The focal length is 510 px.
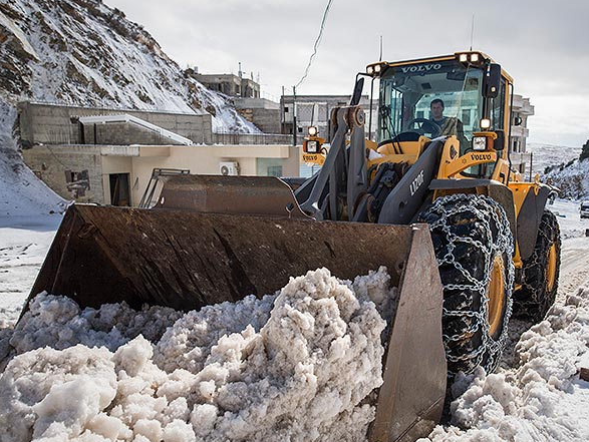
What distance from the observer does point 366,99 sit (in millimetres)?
5685

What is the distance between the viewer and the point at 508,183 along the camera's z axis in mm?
5221

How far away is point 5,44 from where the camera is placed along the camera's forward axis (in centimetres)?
2257

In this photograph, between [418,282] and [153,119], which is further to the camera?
[153,119]

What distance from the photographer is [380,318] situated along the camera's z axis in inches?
92.0

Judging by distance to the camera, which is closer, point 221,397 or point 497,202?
point 221,397

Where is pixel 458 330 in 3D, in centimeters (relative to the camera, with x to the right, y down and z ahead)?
(92, 62, 286)

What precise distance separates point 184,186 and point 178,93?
34.8 meters

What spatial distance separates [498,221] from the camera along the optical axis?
347cm

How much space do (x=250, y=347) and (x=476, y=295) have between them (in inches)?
55.3

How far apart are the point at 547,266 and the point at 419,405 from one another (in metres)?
3.60

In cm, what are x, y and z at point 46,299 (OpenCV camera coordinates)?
(-154, 49, 320)

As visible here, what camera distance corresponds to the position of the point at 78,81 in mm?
25804

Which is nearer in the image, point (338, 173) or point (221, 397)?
point (221, 397)

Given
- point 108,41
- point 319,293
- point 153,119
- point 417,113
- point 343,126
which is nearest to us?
point 319,293

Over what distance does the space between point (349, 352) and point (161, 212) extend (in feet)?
5.45

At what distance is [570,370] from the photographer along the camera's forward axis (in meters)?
3.24

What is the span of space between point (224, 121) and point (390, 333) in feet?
118

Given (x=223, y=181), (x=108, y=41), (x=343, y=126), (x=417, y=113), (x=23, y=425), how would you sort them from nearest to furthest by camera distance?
(x=23, y=425), (x=223, y=181), (x=343, y=126), (x=417, y=113), (x=108, y=41)

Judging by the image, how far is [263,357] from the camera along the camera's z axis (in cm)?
223

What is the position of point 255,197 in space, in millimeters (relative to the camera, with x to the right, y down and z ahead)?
(-230, -136, 3006)

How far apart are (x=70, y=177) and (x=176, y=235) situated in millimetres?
14436

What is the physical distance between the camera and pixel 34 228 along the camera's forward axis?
1139 cm
